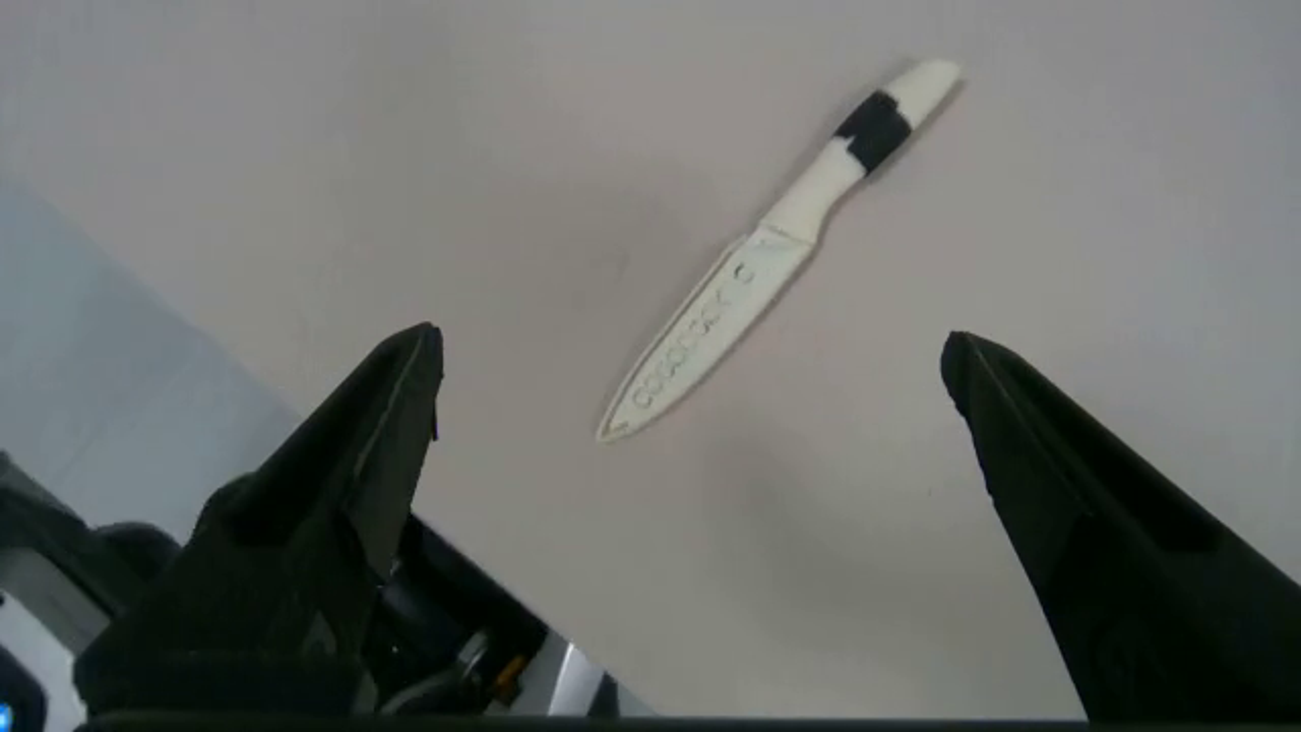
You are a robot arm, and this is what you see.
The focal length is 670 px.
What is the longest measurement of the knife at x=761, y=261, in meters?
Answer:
Looks like 0.218 meters.
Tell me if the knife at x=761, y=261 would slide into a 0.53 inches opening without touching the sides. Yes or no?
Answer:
No
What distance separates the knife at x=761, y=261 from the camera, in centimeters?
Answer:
Roughly 28.0 centimeters.
